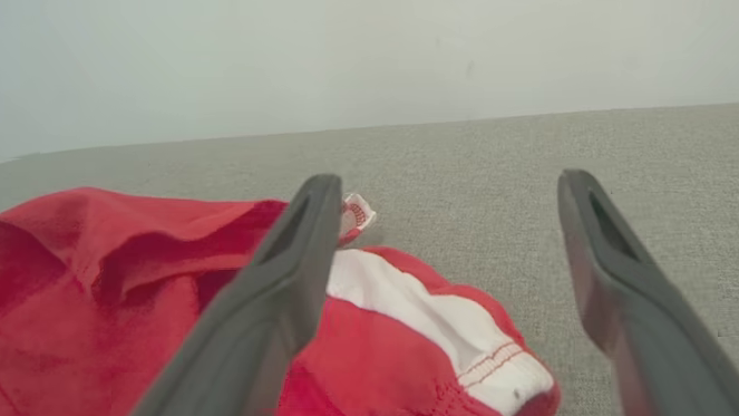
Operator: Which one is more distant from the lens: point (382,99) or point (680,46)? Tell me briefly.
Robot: Between point (382,99) and point (680,46), the one lying at greater depth is point (382,99).
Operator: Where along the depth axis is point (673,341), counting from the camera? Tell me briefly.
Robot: Seen from the camera, point (673,341) lies at a depth of 6.6 centimeters.
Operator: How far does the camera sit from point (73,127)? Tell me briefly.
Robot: The range from the camera to point (73,127) is 86.8 centimeters.
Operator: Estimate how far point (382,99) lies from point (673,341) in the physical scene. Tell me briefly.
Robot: Taking depth into account, point (673,341) and point (382,99) are 62.5 centimeters apart.
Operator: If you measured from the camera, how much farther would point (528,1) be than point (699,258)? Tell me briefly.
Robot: The camera's distance to point (528,1) is greater than its distance to point (699,258) by 30.5 centimeters.
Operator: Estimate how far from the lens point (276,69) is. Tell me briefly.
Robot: The z-distance from the camera to point (276,69) is 70.2 centimeters.
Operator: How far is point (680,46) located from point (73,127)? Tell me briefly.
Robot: Point (73,127) lies at a distance from point (680,46) of about 83.2 centimeters.
